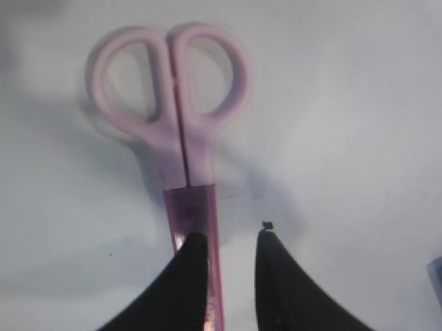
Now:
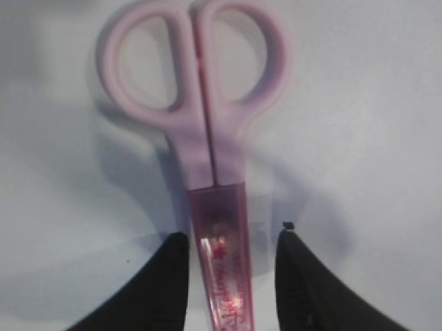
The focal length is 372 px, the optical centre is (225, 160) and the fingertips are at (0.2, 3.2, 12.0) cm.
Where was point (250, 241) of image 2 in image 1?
[219, 232]
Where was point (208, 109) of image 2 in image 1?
[182, 121]
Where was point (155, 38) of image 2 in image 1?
[136, 58]
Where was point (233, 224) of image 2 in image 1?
[203, 219]
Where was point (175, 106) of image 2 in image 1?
[153, 117]
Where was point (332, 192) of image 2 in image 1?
[290, 187]
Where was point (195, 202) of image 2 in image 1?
[171, 201]
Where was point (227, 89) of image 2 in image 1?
[198, 103]
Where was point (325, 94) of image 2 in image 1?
[283, 107]
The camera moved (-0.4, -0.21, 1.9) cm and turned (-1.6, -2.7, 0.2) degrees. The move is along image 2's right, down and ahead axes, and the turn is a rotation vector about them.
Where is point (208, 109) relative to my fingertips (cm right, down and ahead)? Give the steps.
Match in image 1: (182, 121)
Lens distortion: small
Corrected for the turn = (182, 121) rotated by (1.6, 2.7, -0.2) degrees = (199, 111)
Parallax in x = 199 - 208 = -9 px, too small to triangulate
Estimated depth: about 11.0 cm
Right of the camera = (x - centre x) * depth / focal length = (208 - 225) * 11.0 / 372 = -0.5 cm
Down from the camera = (y - centre y) * depth / focal length = (109 - 160) * 11.0 / 372 = -1.5 cm
Offset = (right, down, depth) - fingertips = (-0.5, -1.5, 11.0) - (0.2, 3.2, 12.0) = (-0.7, -4.7, -1.0) cm
Between the fingers? no
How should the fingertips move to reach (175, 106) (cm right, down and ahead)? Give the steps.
Match in image 1: (153, 117)
Lens distortion: small
Corrected for the turn = (153, 117) rotated by (1.6, 2.7, -0.2) degrees = (171, 107)
Parallax in x = 171 - 175 = -4 px, too small to triangulate
Estimated depth: about 11.1 cm
Right of the camera = (x - centre x) * depth / focal length = (175 - 225) * 11.1 / 372 = -1.5 cm
Down from the camera = (y - centre y) * depth / focal length = (106 - 160) * 11.1 / 372 = -1.6 cm
Offset = (right, down, depth) - fingertips = (-1.5, -1.6, 11.1) - (0.2, 3.2, 12.0) = (-1.7, -4.8, -0.9) cm
Between the fingers? no
